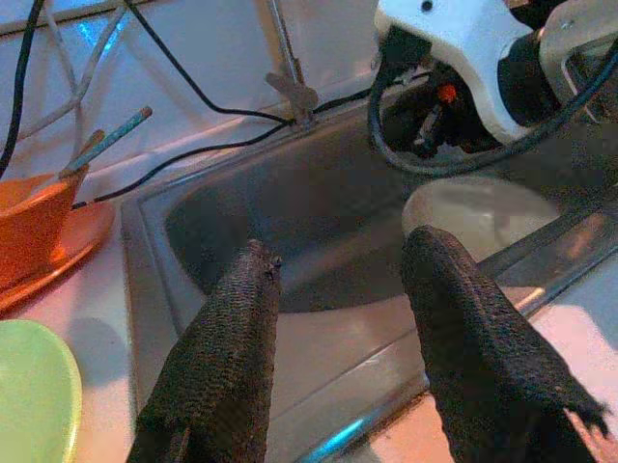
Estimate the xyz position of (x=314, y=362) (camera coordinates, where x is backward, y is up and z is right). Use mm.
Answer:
(-142, -46, 1)

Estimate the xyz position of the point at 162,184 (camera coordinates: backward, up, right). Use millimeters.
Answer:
(-462, 62, -177)

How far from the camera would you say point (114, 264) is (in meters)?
0.290

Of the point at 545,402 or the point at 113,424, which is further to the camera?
the point at 113,424

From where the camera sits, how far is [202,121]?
52.2 centimetres

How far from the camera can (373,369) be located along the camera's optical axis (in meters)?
0.131

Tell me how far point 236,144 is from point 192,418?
0.511 meters

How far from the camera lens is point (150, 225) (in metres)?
0.360

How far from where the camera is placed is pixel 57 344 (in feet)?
0.591

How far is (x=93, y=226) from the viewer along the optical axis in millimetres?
350

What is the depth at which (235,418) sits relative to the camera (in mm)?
61

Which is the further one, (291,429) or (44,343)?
(44,343)

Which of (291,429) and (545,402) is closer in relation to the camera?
(545,402)

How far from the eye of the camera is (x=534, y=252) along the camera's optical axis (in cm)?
16.5

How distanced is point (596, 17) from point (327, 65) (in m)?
0.469

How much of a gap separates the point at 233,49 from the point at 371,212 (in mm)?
290

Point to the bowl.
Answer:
(478,207)

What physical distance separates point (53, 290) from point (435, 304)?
0.958 feet
